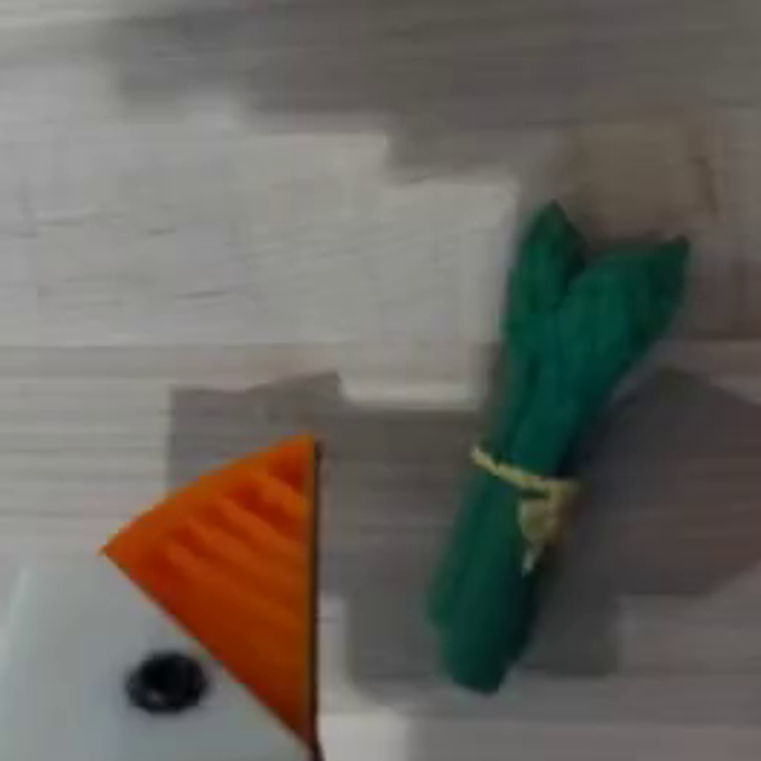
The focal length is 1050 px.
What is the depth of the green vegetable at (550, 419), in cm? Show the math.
Actual size ≈ 9.7 cm
Edges: (461, 687), (608, 246)
Apparent size = √((608 − 461)² + (687 − 246)²) = 465 px
Depth = focal length × actual size ÷ apparent size = 1050 × 9.7 ÷ 465 = 21.9 cm
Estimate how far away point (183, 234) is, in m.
0.235
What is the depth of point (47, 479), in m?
0.252
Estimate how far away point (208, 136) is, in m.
0.230
